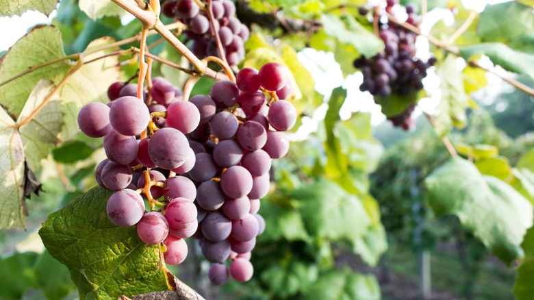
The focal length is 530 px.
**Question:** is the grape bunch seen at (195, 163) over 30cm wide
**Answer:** No

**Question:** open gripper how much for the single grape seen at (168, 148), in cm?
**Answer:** 1.8cm

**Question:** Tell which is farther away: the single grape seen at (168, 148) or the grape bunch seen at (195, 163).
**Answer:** The grape bunch

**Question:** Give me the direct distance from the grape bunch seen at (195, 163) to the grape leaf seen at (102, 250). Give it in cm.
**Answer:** 6.1cm

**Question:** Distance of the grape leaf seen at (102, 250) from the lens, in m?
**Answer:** 0.244m

